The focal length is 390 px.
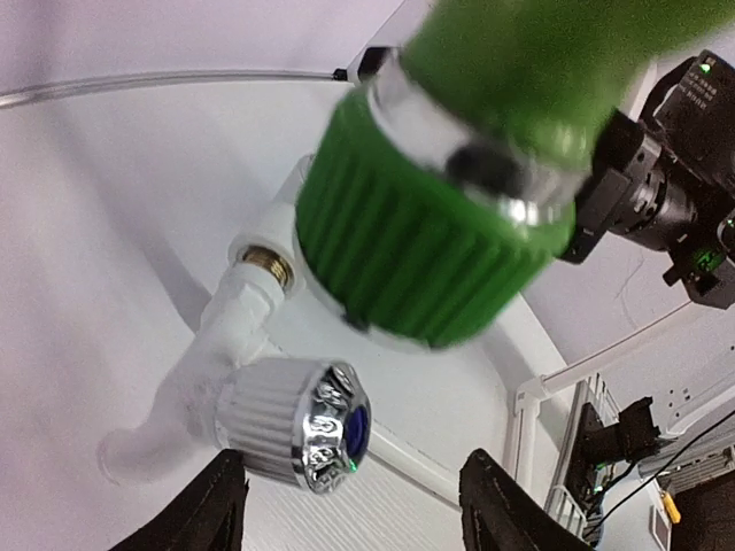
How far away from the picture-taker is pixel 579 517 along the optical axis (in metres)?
0.418

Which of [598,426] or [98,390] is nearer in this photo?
[98,390]

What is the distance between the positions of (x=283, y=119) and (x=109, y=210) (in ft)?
0.903

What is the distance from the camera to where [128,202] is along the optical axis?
0.960ft

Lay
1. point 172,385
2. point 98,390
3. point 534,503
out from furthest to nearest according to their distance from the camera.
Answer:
point 98,390 > point 172,385 > point 534,503

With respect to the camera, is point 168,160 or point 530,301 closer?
point 168,160

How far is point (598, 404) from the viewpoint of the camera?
60.0 cm

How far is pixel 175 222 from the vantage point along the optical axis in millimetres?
313

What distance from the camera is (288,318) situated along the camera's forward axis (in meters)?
0.337

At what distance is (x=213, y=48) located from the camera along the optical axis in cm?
44.4

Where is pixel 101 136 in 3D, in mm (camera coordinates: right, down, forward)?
(-243, -126, 303)

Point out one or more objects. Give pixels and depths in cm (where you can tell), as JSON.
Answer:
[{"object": "brass thread", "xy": [262, 260]}, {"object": "white faucet", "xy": [281, 424], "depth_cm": 8.6}, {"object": "green faucet", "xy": [459, 172]}]

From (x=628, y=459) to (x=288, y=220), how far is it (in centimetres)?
57.6

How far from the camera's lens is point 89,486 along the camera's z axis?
0.575ft

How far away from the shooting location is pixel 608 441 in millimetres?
460

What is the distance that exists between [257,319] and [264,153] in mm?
328

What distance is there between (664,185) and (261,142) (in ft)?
1.319

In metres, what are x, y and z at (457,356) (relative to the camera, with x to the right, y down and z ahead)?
(0.120, 0.106, 0.450)
